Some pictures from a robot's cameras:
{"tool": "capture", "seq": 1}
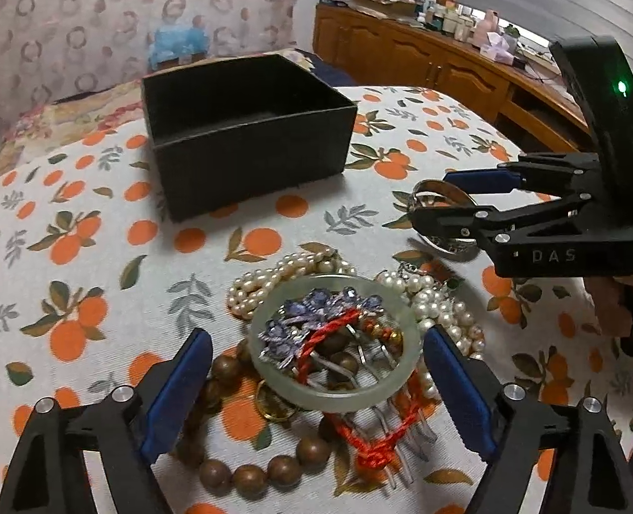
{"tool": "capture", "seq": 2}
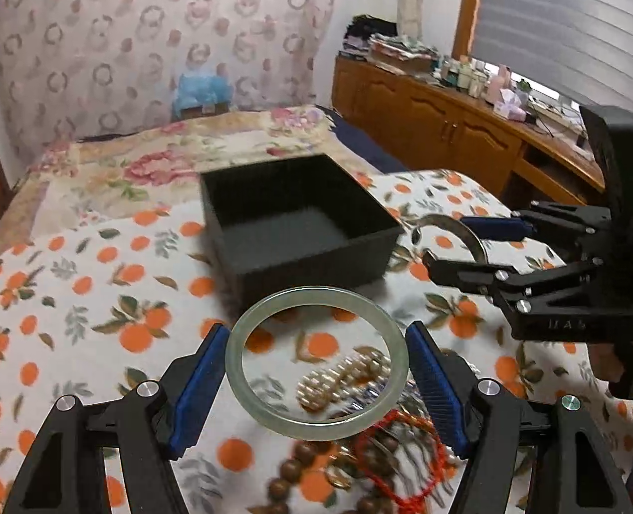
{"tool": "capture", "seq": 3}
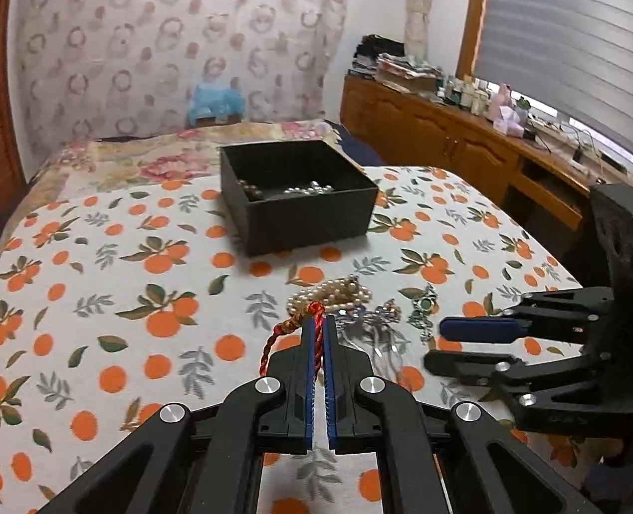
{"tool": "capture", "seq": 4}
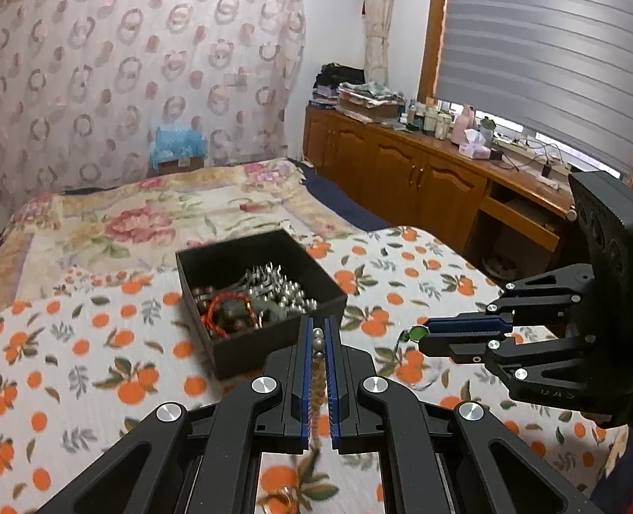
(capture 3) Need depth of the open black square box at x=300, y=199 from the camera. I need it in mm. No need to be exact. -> ~248 mm.
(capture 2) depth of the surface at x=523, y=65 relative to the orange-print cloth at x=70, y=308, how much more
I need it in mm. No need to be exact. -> ~993 mm.
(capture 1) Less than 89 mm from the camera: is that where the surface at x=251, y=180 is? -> No.
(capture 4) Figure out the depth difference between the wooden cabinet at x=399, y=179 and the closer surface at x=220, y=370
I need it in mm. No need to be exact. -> ~1366 mm.
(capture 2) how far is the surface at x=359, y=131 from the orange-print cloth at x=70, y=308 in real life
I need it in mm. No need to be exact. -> ~1313 mm.
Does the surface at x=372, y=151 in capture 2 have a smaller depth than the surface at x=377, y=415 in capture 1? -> No.
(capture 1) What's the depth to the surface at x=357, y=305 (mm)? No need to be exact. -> ~133 mm.
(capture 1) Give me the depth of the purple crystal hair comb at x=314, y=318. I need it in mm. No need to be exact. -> ~119 mm.
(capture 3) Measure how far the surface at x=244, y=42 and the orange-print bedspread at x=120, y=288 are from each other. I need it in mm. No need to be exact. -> ~2061 mm.
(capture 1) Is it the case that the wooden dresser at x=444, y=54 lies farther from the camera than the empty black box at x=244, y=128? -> Yes.
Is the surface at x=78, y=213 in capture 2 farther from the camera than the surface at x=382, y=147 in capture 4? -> No.
